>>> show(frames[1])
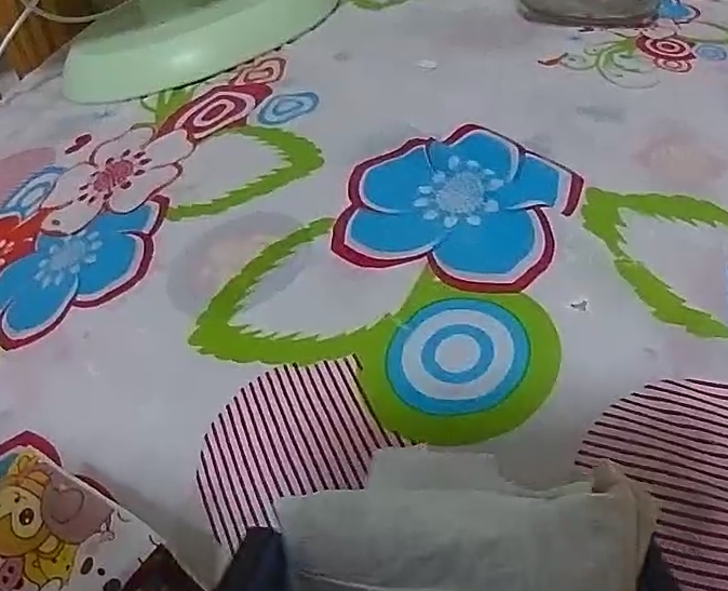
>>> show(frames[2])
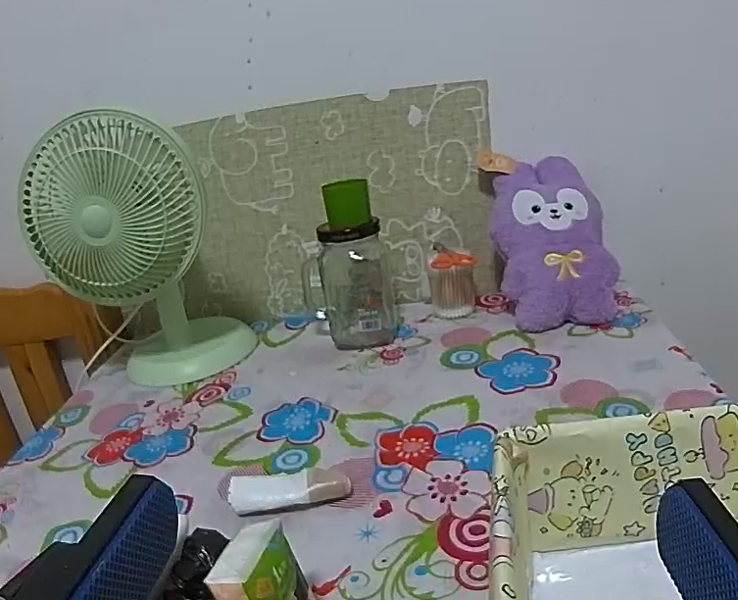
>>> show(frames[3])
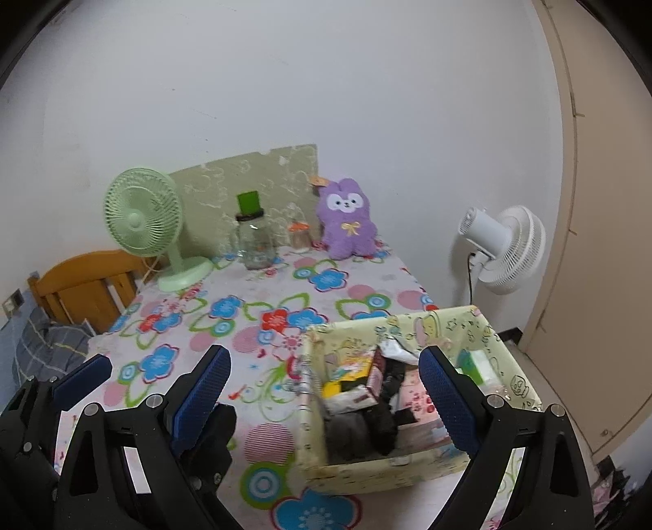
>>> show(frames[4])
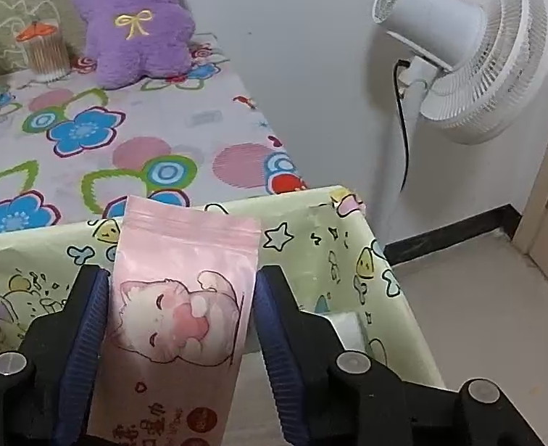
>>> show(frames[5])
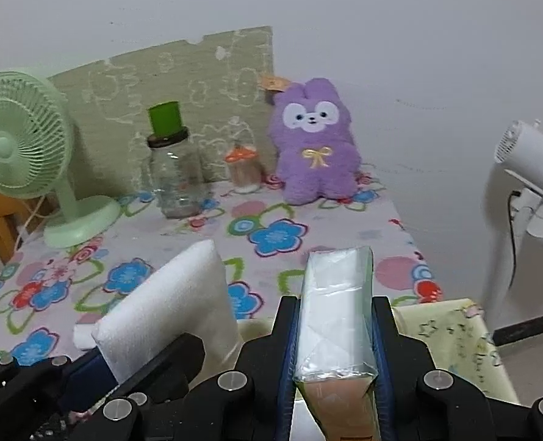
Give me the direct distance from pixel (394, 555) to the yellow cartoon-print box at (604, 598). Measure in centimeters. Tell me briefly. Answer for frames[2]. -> Somewhere around 14.2 centimeters.
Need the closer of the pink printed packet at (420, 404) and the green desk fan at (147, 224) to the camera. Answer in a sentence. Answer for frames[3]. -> The pink printed packet sits closer.
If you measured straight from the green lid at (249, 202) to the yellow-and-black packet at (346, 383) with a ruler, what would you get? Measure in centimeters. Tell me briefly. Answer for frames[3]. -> About 47.3 centimeters.
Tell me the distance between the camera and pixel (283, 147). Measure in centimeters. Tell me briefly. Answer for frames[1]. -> 25.1 centimeters, roughly.
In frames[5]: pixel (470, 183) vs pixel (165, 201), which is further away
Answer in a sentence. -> My answer is pixel (470, 183).
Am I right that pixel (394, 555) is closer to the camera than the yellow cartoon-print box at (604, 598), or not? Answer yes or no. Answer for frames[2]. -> No
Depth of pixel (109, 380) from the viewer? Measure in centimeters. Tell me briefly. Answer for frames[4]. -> About 11.3 centimeters.
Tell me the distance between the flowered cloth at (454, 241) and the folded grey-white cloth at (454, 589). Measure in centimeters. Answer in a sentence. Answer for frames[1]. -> I'd say 11.7 centimeters.
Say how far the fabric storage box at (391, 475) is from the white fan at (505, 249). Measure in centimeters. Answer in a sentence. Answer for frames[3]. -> It's about 70.4 centimeters.
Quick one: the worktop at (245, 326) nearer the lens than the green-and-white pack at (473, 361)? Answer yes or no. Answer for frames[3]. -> No
